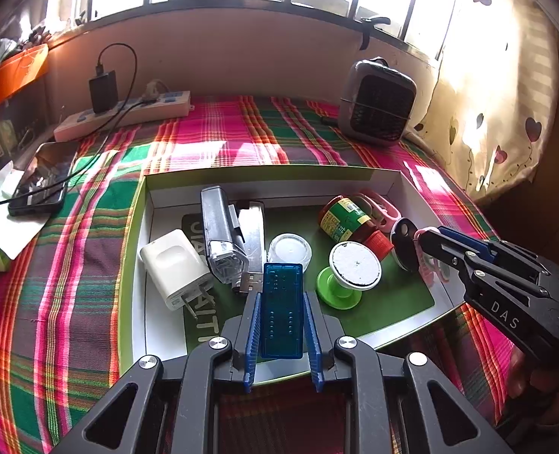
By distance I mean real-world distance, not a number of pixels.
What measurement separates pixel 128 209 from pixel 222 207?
9.8cm

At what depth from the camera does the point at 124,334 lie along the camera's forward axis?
0.08 m

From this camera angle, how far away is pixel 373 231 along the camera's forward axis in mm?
156

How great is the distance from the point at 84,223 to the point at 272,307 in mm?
179

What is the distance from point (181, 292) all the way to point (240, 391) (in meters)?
0.07

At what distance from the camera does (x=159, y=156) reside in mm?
230

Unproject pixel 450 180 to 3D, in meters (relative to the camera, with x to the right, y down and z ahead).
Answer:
(0.319, -0.091, 0.344)

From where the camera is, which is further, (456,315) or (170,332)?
(456,315)

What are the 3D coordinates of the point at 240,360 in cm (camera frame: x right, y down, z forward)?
(-1.4, 4.6, 7.1)

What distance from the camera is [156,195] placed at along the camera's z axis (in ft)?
0.55

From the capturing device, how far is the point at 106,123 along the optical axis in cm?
26.0

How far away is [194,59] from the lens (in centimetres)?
34.7

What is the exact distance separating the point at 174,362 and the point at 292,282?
73 millimetres

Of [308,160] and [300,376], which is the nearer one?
[300,376]

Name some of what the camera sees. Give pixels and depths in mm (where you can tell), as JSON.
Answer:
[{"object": "bike light", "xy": [220, 235], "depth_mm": 127}, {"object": "white charger", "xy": [175, 269], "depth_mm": 121}, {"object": "clear lid", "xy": [289, 248]}, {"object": "power strip", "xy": [131, 116], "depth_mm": 281}, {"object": "shallow box", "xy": [272, 173], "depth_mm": 185}, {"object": "green-based white spool", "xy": [349, 272], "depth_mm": 126}]

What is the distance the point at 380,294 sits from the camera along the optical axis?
157mm

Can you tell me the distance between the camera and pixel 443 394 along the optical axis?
4.4 cm

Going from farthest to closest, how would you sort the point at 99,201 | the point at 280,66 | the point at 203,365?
the point at 280,66, the point at 99,201, the point at 203,365
